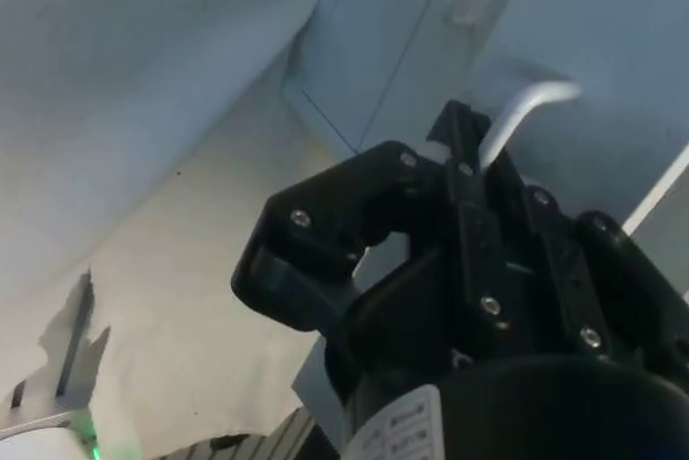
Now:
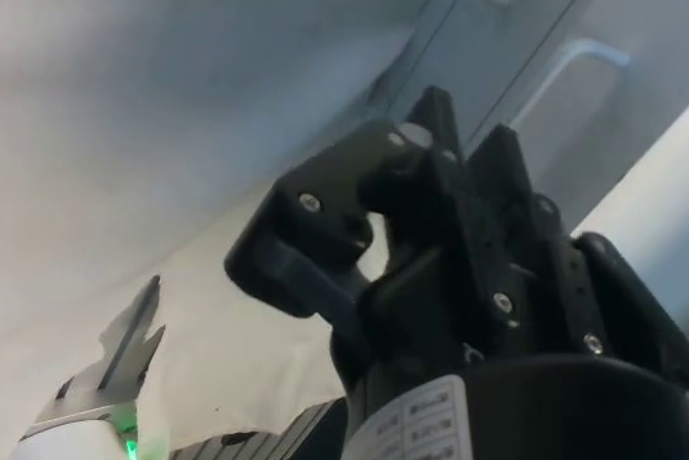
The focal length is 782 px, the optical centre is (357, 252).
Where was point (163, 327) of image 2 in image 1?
[108, 328]
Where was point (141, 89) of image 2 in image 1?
[20, 77]
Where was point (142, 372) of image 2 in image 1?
[95, 377]
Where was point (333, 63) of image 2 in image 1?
[232, 38]
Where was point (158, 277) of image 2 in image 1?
[87, 275]
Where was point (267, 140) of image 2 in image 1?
[174, 123]
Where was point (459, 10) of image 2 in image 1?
out of view
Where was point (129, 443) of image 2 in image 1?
[96, 450]
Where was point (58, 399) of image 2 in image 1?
[13, 408]
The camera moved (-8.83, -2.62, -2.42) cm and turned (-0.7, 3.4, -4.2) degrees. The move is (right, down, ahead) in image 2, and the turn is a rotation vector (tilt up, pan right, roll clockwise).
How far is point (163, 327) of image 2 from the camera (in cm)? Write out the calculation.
Same point in image 1: (108, 328)
Lens distortion: small
Without the rotation = (108, 328) rotated by (0.7, -3.4, 4.2) degrees = (51, 299)
Shift in x = 51 - 163 = -112 px
Pixels from centre = 51 - 357 = -306 px
Depth = (focal length × move right - pixels from centre × move ahead) / shift = (782 × (-8.83) - (-306) × (-2.42)) / (-112) = (-6905.06 - 740.52) / (-112) = -7645.58 / (-112) = 68.3 cm
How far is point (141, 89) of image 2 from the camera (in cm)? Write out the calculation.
Same point in image 1: (20, 77)
Lens distortion: small
Without the rotation = (20, 77) rotated by (0.7, -3.4, 4.2) degrees = (-23, 35)
Shift in x = -23 - 141 = -164 px
Pixels from centre = -23 - 357 = -380 px
Depth = (focal length × move right - pixels from centre × move ahead) / shift = (782 × (-8.83) - (-380) × (-2.42)) / (-164) = (-6905.06 - 919.6) / (-164) = -7824.66 / (-164) = 47.7 cm
